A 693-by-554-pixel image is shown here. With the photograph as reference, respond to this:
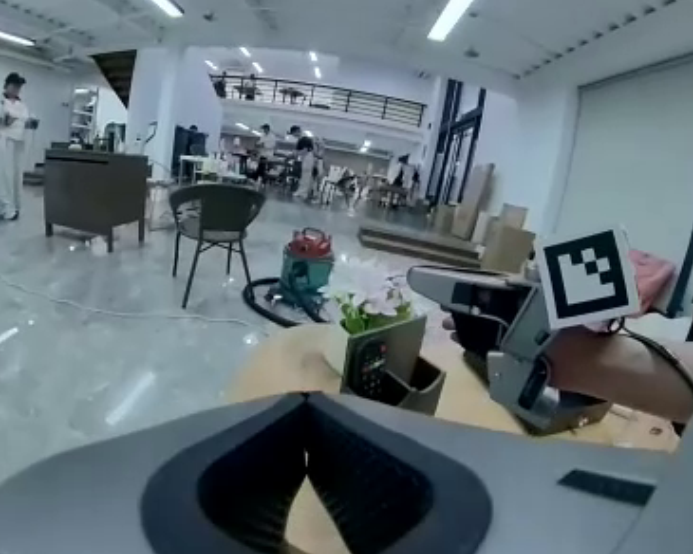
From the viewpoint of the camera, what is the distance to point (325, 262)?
168.0 cm

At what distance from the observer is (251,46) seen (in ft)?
11.204

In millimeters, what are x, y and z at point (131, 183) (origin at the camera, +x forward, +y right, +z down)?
(1792, -1668, -730)

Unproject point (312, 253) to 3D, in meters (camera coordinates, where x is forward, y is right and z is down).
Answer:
(1.608, -0.192, -0.134)

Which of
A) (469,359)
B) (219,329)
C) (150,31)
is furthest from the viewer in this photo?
(150,31)

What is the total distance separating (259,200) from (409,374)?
4.317 ft

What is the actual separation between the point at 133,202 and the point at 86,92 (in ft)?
14.077

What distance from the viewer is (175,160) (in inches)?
165.66

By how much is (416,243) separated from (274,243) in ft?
6.906

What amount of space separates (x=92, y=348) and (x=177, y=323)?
0.417m

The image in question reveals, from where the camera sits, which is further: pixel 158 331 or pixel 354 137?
pixel 354 137

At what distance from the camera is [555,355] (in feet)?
0.676

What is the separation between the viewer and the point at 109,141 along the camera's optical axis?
1800mm

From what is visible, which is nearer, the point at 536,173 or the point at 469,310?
the point at 469,310

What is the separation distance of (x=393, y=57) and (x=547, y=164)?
2.492 metres

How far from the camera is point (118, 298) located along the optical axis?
126.1 cm

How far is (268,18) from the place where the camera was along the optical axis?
2.890 meters

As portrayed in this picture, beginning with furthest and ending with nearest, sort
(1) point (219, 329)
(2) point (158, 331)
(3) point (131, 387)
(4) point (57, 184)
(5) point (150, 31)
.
(5) point (150, 31)
(4) point (57, 184)
(1) point (219, 329)
(2) point (158, 331)
(3) point (131, 387)

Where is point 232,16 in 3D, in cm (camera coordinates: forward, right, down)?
(274.3, -140.2, -349.6)

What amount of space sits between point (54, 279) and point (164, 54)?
4.484 metres

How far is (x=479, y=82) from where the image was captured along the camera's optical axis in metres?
3.531

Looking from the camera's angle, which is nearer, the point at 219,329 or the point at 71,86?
the point at 219,329

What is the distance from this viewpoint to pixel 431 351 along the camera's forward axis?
2.187 feet
